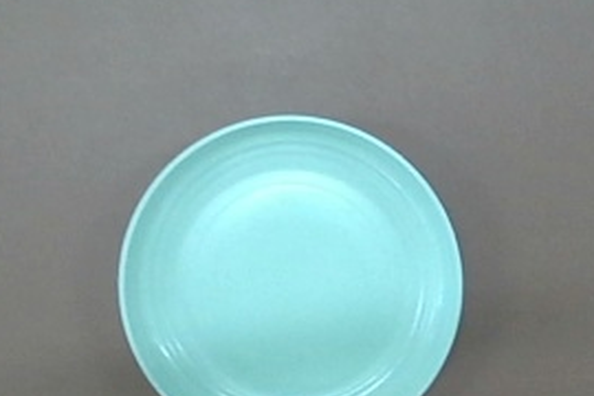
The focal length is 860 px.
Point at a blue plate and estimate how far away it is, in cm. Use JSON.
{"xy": [291, 280], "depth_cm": 51.0}
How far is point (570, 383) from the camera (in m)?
0.527
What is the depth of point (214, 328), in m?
0.512
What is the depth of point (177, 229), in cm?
49.8
